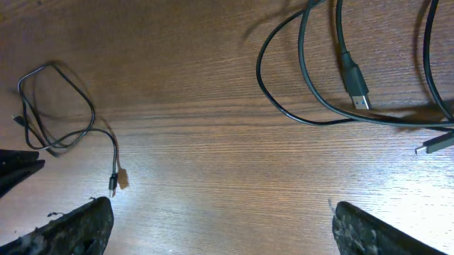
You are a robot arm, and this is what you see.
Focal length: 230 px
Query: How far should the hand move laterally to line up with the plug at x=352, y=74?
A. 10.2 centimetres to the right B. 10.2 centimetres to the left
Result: A. 10.2 centimetres to the right
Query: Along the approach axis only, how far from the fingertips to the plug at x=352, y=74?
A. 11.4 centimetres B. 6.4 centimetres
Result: A. 11.4 centimetres
